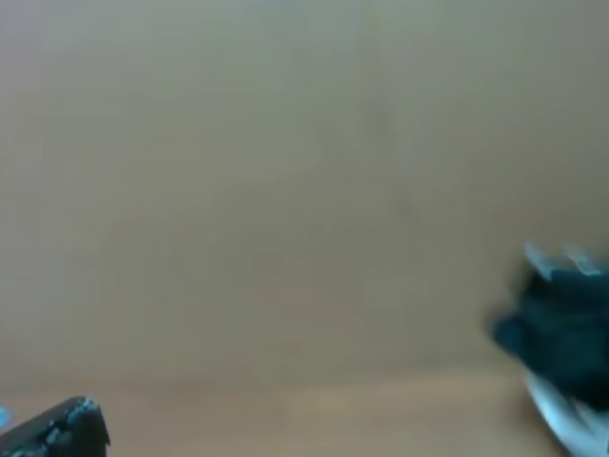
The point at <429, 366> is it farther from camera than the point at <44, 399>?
no

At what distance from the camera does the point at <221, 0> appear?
23.4 in

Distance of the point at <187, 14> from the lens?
24.1 in

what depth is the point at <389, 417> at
22.2 in

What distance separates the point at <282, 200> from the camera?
25.5 in

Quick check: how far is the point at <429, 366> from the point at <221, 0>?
19.1 in

